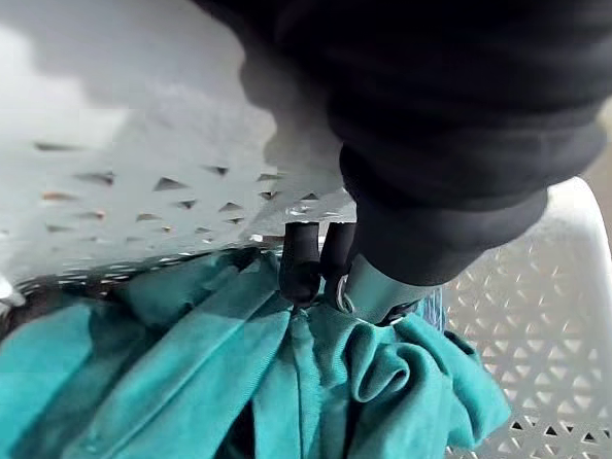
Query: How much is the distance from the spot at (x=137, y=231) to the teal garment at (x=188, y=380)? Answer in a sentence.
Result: The spot at (x=137, y=231) and the teal garment at (x=188, y=380) are 5.3 centimetres apart.
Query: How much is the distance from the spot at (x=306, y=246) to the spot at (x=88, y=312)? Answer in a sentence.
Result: The spot at (x=306, y=246) and the spot at (x=88, y=312) are 9.2 centimetres apart.
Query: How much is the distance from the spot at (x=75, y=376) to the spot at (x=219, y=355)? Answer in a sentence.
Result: The spot at (x=75, y=376) and the spot at (x=219, y=355) are 5.7 centimetres apart.
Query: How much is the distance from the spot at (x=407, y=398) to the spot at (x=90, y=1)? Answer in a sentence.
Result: The spot at (x=407, y=398) and the spot at (x=90, y=1) are 12.1 centimetres apart.
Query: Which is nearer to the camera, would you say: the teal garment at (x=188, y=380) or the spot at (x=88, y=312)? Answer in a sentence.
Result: Measured from the camera, the closer of the teal garment at (x=188, y=380) and the spot at (x=88, y=312) is the teal garment at (x=188, y=380).
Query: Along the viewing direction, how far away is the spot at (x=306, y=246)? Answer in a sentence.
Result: The depth of the spot at (x=306, y=246) is 12.7 centimetres.
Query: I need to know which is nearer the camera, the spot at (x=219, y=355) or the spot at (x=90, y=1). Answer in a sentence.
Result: Between the spot at (x=219, y=355) and the spot at (x=90, y=1), the lens is nearest to the spot at (x=90, y=1).
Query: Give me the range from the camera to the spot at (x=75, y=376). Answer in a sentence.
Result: Relative to the camera, the spot at (x=75, y=376) sits at a depth of 11.7 centimetres.
